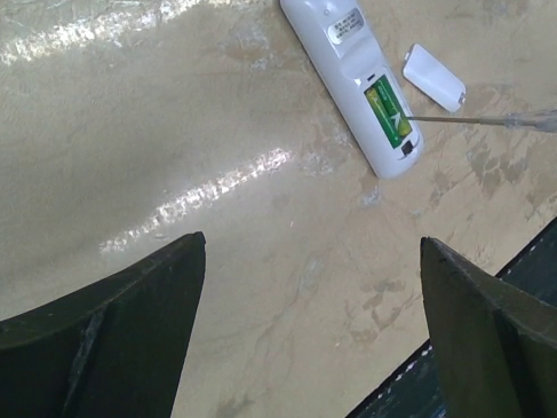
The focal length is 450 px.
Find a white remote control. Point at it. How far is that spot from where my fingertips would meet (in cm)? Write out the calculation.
Where the fingertips would meet: pixel (310, 245), depth ≈ 14.8 cm
White remote control: pixel (319, 2), depth ≈ 25.1 cm
Ahead = object depth − fingertip depth = 25.1 − 14.8 = 10.3 cm
Right of the fingertips ≈ -0.1 cm
Down from the fingertips ≈ -12.0 cm
Straight-line distance = √(ahead² + right² + down²) = √(10.3² + (-0.1)² + (-12.0)²) = 15.8 cm
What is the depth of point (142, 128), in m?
0.222
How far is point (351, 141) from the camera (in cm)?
29.9
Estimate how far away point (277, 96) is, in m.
0.264
